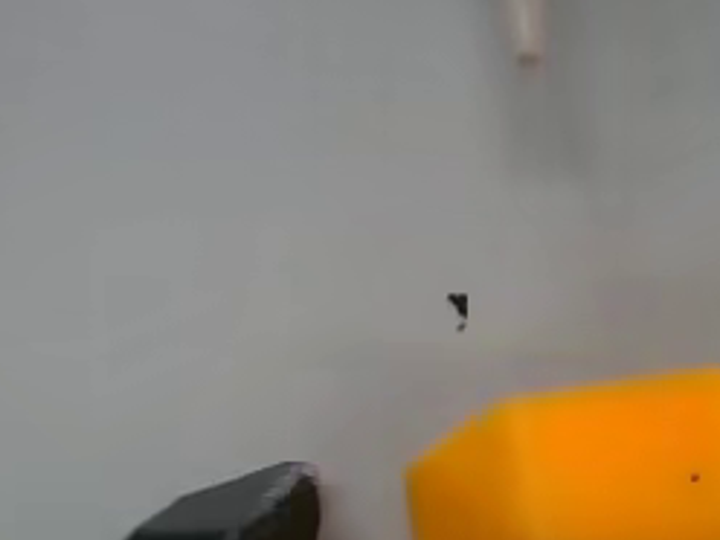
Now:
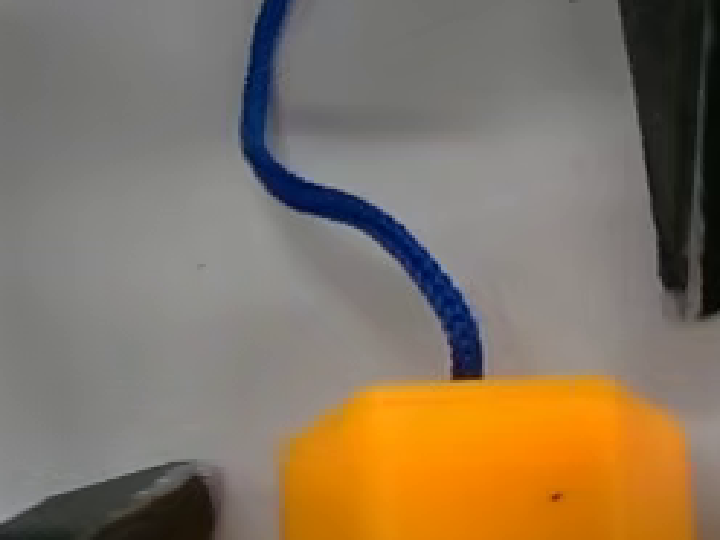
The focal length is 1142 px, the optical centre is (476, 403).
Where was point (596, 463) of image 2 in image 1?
moved
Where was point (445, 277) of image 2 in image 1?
moved
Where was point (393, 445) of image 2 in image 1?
moved
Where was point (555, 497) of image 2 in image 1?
moved
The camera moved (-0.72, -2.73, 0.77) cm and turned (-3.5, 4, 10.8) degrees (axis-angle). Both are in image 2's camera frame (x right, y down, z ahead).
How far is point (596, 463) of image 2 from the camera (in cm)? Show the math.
In image 1: it moved, so can't triangulate
Depth by eye ≈ 7.9 cm
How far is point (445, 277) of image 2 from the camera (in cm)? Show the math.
In image 1: it moved, so can't triangulate
Depth by eye ≈ 10.3 cm
